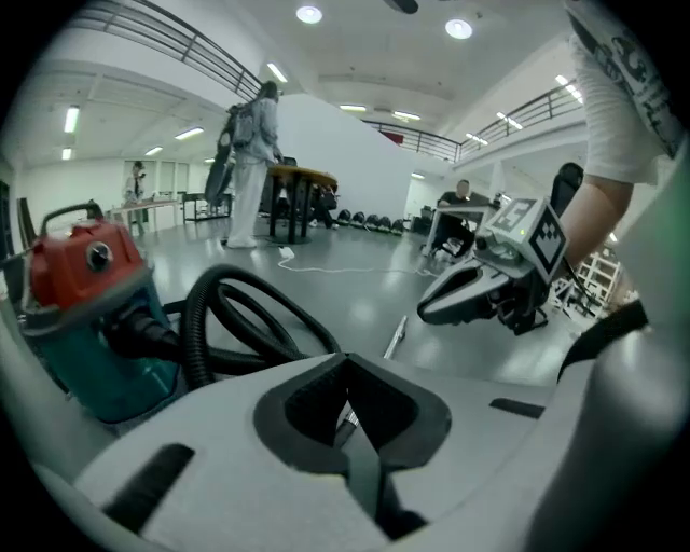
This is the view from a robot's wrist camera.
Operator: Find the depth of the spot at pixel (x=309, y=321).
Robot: Around 600 millimeters
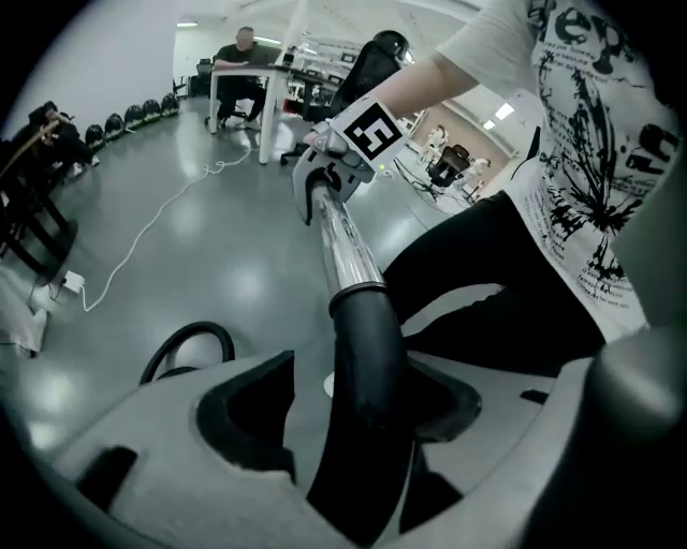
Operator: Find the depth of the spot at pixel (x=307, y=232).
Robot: Around 984 millimeters
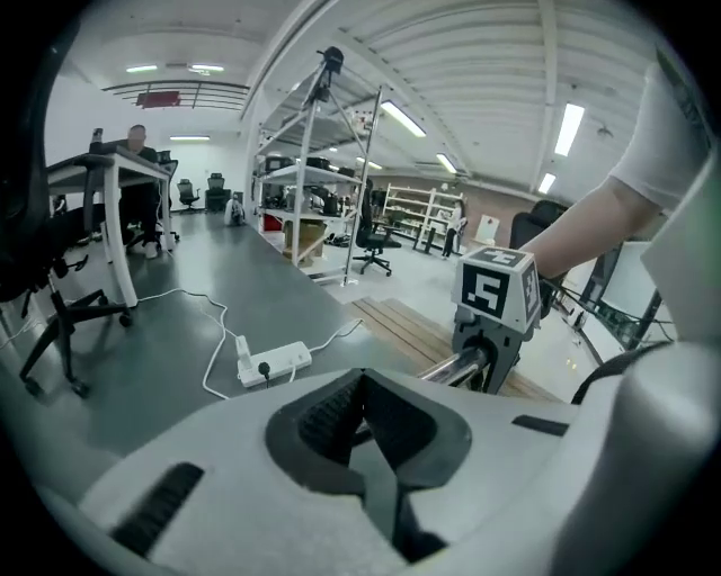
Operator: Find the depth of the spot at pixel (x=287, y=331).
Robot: Around 636 millimeters
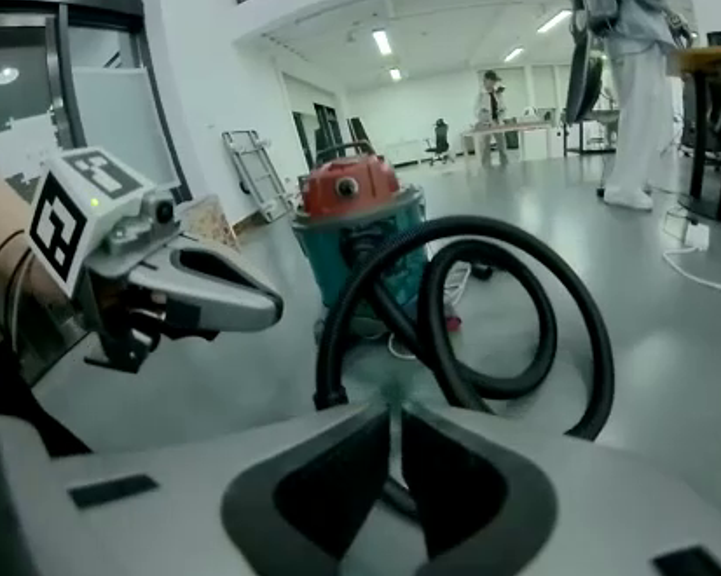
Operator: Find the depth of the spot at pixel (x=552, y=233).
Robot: Around 928 millimeters
